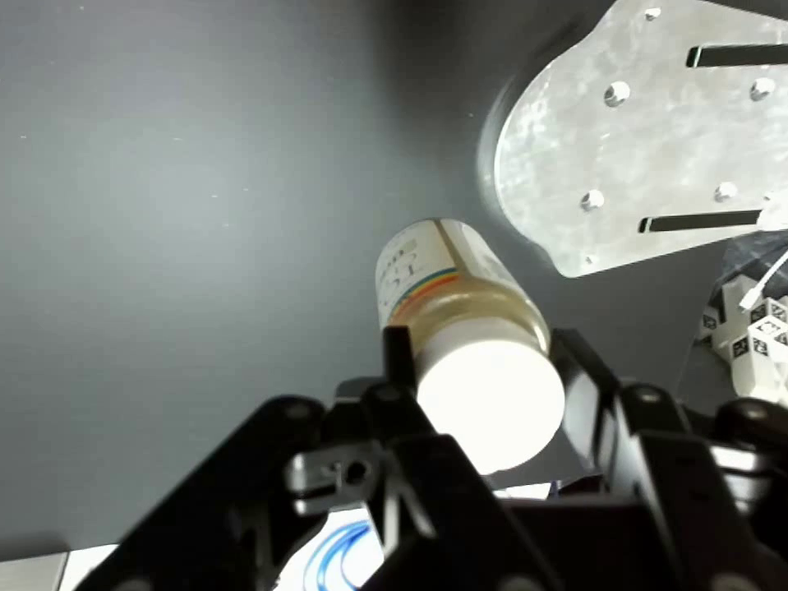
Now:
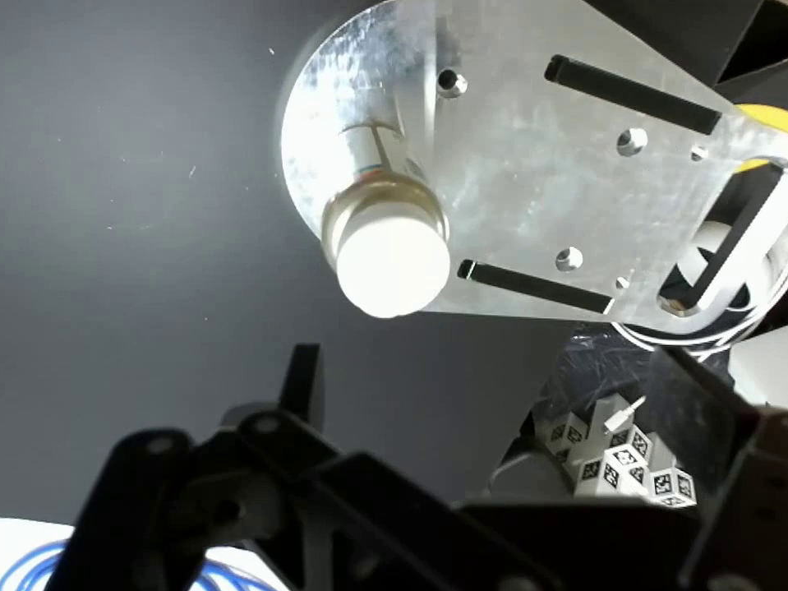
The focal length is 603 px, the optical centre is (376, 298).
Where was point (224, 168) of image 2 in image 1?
[445, 209]
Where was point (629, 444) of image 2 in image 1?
[770, 315]
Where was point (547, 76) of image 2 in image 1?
[688, 64]
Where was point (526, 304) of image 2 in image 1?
[693, 236]
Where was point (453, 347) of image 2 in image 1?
[635, 285]
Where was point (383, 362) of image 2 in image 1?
[582, 313]
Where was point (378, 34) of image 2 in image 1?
[558, 80]
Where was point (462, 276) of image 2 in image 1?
[641, 231]
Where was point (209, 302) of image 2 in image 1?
hidden
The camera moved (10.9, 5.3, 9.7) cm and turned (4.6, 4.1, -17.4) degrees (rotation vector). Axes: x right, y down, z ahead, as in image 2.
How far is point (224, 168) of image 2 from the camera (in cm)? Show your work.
Same point in image 1: (445, 209)
Lens distortion: small
With the camera's turn undone = (445, 209) rotated by (-4.6, -4.1, 17.4) degrees = (418, 276)
Parallax in x = 418 − 224 = 194 px
Pixels from centre = 418 − 376 = 42 px
Depth = (focal length × move right − pixels from centre × move ahead) ÷ parallax = (603 × 10.9 − 42 × 9.7) ÷ 194 = (6572.7 − 407.4) ÷ 194 = 6165.3 ÷ 194 = 31.8 cm
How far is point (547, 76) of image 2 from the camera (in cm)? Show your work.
Same point in image 1: (688, 64)
Lens distortion: small
With the camera's turn undone = (688, 64) rotated by (-4.6, -4.1, 17.4) degrees = (675, 215)
Parallax in y = 215 − 76 = 139 px
Pixels from centre = 215 − 298 = -83 px
Depth = (focal length × move down − pixels from centre × move ahead) ÷ parallax = (603 × 5.3 − (-83) × 9.7) ÷ 139 = (3195.9 − (-805.1)) ÷ 139 = 4001 ÷ 139 = 28.8 cm
